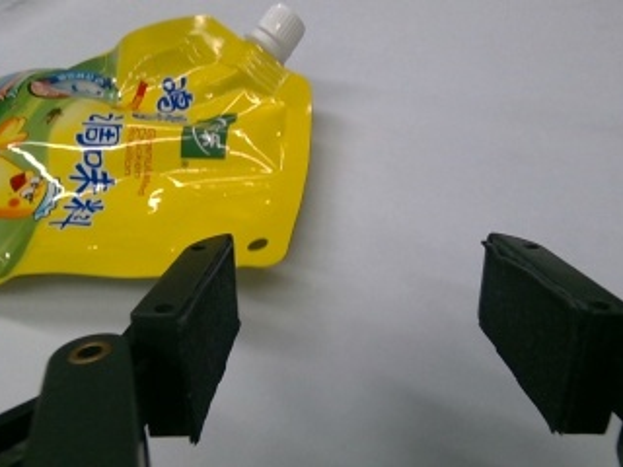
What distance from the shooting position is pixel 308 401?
5.27 inches

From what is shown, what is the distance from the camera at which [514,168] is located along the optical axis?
18.9cm

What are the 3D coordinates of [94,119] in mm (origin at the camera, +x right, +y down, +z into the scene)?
(-102, -53, 200)

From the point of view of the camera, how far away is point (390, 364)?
0.455 feet

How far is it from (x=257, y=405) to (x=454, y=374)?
64 mm

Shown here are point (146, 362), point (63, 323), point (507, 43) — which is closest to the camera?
point (146, 362)

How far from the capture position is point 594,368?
0.222ft

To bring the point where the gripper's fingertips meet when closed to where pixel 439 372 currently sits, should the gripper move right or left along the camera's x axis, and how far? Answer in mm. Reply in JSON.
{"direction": "right", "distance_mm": 30}

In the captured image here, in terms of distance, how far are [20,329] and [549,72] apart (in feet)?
0.929

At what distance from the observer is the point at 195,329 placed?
0.238 ft

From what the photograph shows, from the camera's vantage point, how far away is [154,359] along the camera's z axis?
6.8cm

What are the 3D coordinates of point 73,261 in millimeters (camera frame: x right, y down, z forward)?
(-95, 11, 170)

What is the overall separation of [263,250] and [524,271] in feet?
0.319

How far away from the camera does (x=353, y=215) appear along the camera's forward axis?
0.595 ft

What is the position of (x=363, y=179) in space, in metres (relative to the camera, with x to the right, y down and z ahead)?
(0.024, -0.025, 0.194)

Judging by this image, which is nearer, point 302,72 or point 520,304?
point 520,304

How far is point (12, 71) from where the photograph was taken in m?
0.290

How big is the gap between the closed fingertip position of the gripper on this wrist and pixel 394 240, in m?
0.063

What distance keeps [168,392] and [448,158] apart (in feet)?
0.548

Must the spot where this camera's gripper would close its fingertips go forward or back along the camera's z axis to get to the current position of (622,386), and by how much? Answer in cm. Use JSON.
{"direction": "back", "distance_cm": 4.6}

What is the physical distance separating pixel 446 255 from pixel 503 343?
3.01 inches

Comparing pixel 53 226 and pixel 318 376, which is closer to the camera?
pixel 318 376

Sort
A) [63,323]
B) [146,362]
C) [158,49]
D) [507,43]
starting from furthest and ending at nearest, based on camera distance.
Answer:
[507,43], [158,49], [63,323], [146,362]

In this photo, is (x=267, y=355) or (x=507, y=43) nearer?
(x=267, y=355)

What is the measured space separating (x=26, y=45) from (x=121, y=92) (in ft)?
0.530

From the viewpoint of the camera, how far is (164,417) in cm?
7.1

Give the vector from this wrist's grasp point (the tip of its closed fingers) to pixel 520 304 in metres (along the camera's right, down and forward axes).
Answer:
(0.030, 0.008, -0.030)
